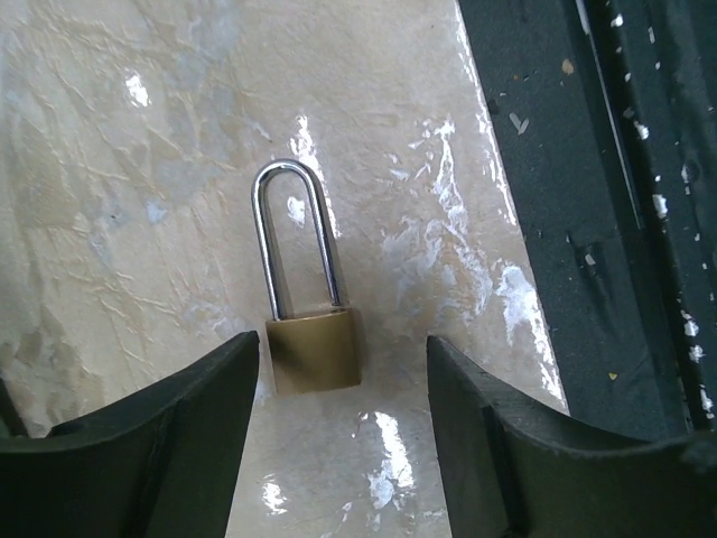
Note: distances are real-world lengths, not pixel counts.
Operator: Between point (320, 259) and point (325, 201), what's the distance? No need to be exact. Use a full sentence.
Robot: The distance separating point (320, 259) and point (325, 201) is roughly 2 centimetres.
Operator: Please tell me the depth of point (359, 407) as seen from the camera. No need to be exact. Use a full sentence.
Robot: By my estimate, point (359, 407) is 16 centimetres from the camera.
Operator: Tell me the distance from the camera to point (489, 132). No need to be exact. Use a full sentence.
Robot: Looking through the camera, point (489, 132) is about 14 centimetres away.
Operator: distance from camera to point (343, 117)? No need to be exact. Use a full sentence.
Robot: Relative to the camera, point (343, 117) sits at a depth of 15 centimetres.
